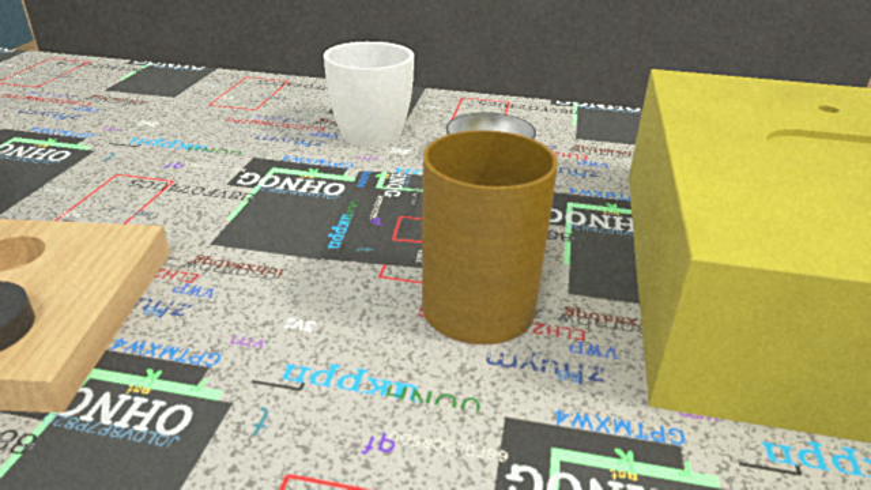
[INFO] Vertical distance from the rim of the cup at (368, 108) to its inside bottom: 5 centimeters
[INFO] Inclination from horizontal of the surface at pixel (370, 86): 88 deg
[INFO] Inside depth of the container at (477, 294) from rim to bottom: 6 centimeters
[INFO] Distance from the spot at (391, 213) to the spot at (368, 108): 8 centimeters
